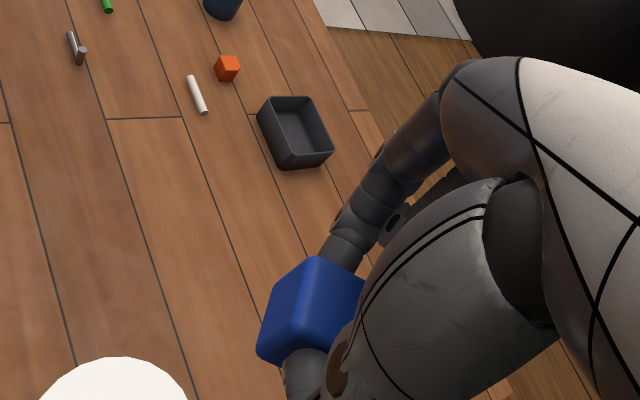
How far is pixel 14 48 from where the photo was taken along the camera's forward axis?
625mm

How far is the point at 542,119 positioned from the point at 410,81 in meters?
2.58

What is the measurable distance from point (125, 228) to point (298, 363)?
481mm

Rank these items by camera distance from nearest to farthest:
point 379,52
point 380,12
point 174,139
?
1. point 174,139
2. point 379,52
3. point 380,12

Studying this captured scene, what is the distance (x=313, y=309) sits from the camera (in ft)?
0.53

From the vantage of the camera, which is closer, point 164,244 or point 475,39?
point 164,244

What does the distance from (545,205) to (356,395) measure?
5.4cm

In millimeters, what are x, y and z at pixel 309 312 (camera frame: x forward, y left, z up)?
(161, 3, -34)

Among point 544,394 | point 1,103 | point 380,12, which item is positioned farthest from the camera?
point 380,12

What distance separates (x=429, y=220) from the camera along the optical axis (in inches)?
3.66

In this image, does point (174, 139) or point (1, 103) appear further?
point (174, 139)

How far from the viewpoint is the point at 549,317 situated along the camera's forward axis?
8.4cm

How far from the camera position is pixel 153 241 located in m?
0.60

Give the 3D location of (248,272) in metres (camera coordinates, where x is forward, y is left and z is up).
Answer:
(0.645, 0.086, -0.087)

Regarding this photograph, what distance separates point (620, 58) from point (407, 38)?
112.9 cm

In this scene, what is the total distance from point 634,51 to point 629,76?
18.1cm

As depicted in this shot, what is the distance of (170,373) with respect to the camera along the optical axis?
0.54 meters

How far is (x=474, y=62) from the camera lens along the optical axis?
13.0cm

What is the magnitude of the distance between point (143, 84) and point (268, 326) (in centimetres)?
59.8

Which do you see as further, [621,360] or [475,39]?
[475,39]

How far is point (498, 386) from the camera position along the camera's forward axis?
30.37 inches

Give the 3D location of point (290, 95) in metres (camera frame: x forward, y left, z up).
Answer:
(0.772, 0.042, 0.150)

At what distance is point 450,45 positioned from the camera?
297.0 cm
